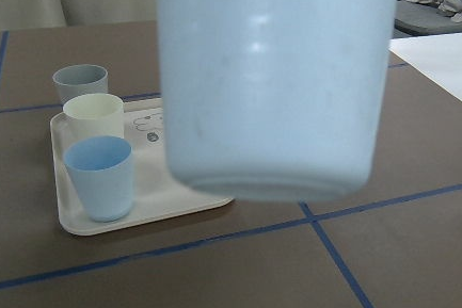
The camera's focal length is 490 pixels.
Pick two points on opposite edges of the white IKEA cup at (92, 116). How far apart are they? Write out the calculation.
Actual size ~ 6.9 cm
Endpoints: (67, 118), (123, 114)
Size in the image = sqrt((123 - 67)**2 + (118 - 114)**2) = 56 px
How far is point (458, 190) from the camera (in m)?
0.691
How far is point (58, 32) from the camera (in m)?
1.106
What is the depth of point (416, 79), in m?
0.990
